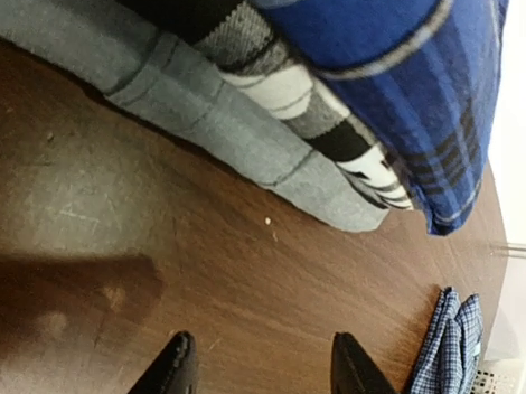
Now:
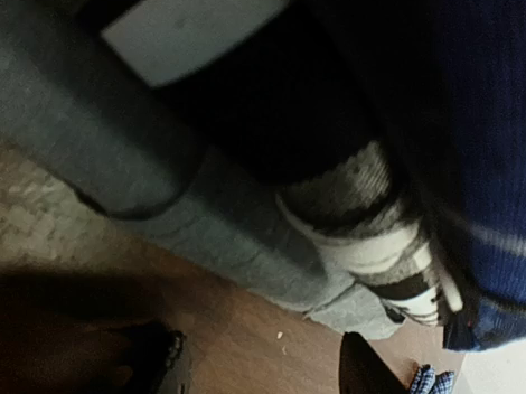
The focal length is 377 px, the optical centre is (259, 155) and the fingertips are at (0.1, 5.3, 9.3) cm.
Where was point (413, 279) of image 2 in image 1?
[343, 128]
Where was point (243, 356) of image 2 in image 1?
[232, 235]
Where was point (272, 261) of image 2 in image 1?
[223, 118]
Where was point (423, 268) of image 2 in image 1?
[345, 114]
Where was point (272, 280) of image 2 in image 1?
[228, 141]
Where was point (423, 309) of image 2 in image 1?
[382, 178]
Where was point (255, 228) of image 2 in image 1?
[202, 89]
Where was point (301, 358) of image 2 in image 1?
[295, 249]
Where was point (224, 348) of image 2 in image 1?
[215, 224]
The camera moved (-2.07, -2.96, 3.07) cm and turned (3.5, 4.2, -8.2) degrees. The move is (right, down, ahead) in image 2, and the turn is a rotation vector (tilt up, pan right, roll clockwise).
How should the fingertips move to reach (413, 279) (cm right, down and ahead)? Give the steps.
Match in image 1: (343, 128)
Lens distortion: too large to triangulate
Depth ≈ 8.4 cm
Right of the camera ≈ 3.8 cm
Down from the camera ≈ 3.0 cm
Offset = (right, down, depth) - fingertips = (3.8, 3.0, 8.4) - (0.1, 5.3, 9.3) = (3.7, -2.3, -0.9) cm
Is that point where the fingertips would close? no
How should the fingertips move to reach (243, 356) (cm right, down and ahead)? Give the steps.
Match in image 1: (232, 235)
Lens distortion: too large to triangulate
Depth ≈ 11.6 cm
Right of the camera ≈ -0.6 cm
Down from the camera ≈ 6.8 cm
Offset = (right, down, depth) - fingertips = (-0.6, 6.8, 11.6) - (0.1, 5.3, 9.3) = (-0.7, 1.5, 2.3) cm
Is that point where the fingertips would close? no
